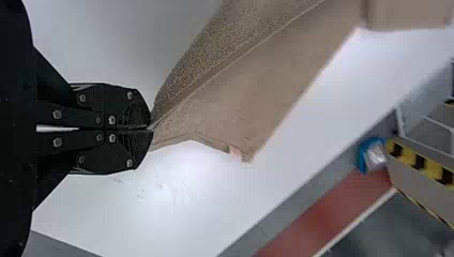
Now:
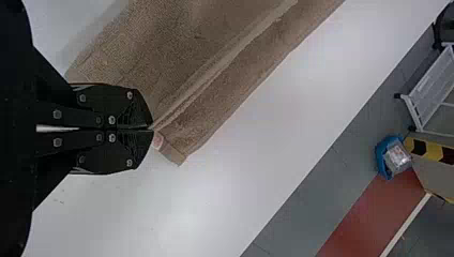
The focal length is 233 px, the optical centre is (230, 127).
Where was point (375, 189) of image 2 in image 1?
[349, 180]
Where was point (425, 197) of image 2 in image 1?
[391, 191]
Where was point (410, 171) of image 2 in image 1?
[384, 170]
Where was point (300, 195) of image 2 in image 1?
hidden
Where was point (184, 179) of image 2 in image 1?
[215, 188]
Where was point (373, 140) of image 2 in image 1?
[358, 139]
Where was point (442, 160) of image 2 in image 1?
[414, 166]
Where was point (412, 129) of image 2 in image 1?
[396, 133]
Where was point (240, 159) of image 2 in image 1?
[253, 177]
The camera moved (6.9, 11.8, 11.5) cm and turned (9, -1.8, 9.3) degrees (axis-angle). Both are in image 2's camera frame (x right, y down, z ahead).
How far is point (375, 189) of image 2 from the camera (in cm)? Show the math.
In image 1: (349, 180)
Lens distortion: small
With the camera's turn undone = (349, 180) rotated by (-9, 1.8, -9.3) degrees = (374, 199)
Parallax in y = 199 - 189 = 10 px
Pixels from centre = 199 - 127 = 72 px
Depth = (focal length · move down - pixels from centre · move ahead) / parallax = (233 · 11.8 - 72 · 11.5) / 10 = (2749.4 - 828) / 10 = 1921.4 / 10 = 192.1 cm
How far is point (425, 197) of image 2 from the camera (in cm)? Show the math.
In image 1: (391, 191)
Lens distortion: small
With the camera's turn undone = (391, 191) rotated by (-9, 1.8, -9.3) degrees = (422, 204)
Parallax in y = 204 - 197 = 7 px, too small to triangulate
Depth by eye ≈ 232.3 cm
